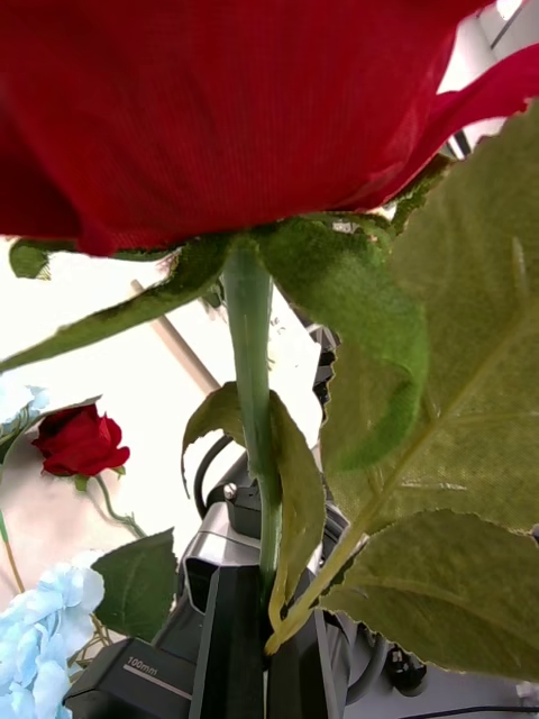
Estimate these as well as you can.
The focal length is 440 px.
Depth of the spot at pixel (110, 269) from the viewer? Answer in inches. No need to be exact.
The spot at pixel (110, 269) sits about 27 inches away.

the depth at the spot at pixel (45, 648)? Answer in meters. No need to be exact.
Roughly 0.31 meters.

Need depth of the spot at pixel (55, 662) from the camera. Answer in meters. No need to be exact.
Around 0.30 meters.

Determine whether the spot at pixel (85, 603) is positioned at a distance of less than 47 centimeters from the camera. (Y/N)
Y.

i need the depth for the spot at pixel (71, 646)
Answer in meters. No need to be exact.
0.32 meters or so.

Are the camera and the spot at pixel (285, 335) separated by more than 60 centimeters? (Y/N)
Y.

